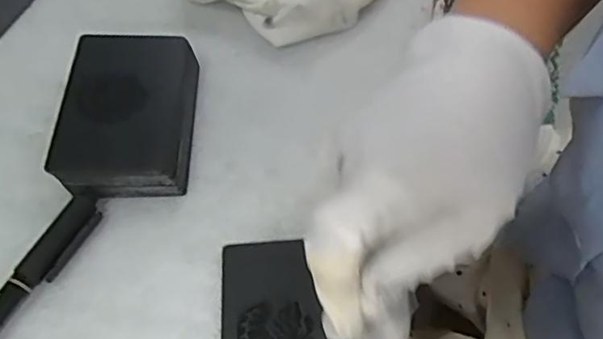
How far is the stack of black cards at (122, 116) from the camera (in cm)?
29.0
